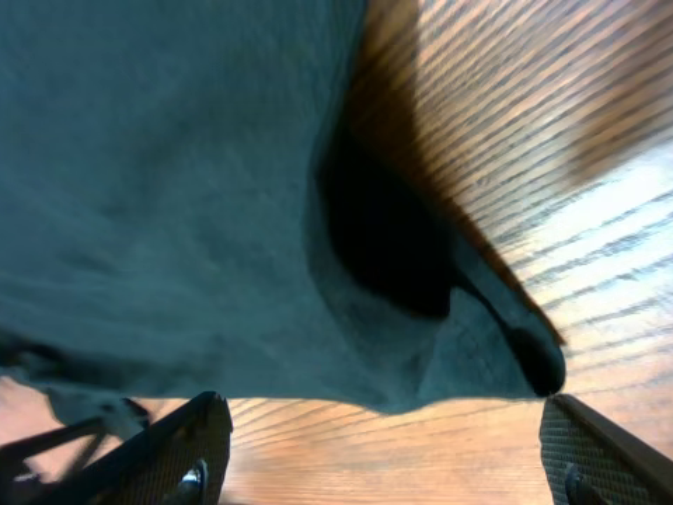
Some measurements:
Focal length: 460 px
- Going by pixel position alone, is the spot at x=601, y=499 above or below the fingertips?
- below
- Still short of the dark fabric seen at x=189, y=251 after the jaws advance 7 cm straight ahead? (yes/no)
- yes
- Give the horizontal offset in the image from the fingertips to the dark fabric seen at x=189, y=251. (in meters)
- left: 0.076 m
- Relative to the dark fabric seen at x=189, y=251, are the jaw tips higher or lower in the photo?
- lower
